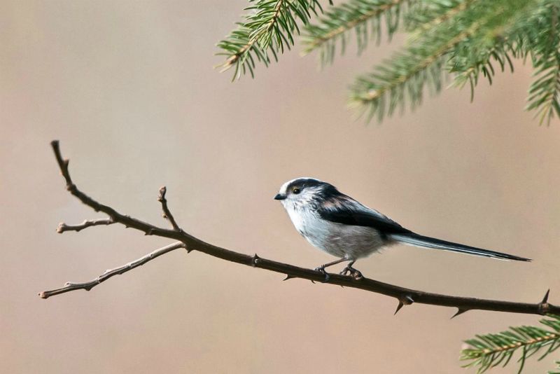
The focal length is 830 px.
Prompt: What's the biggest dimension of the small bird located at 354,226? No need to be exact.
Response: 14 centimeters

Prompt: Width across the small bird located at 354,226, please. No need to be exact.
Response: 4 centimeters

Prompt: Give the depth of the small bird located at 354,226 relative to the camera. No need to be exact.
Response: 43 centimeters

